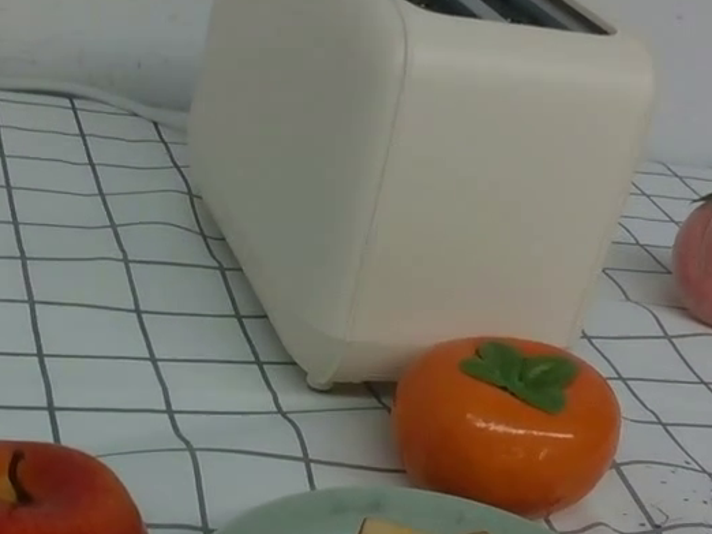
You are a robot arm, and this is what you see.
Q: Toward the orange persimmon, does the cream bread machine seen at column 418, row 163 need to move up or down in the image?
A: Down
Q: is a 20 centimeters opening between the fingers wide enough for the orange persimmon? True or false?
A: True
